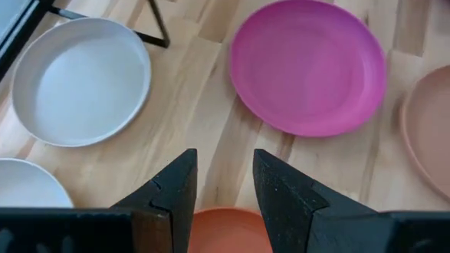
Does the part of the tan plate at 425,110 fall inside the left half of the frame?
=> No.
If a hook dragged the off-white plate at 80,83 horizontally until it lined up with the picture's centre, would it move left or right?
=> Right.
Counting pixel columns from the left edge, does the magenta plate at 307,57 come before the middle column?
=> No.
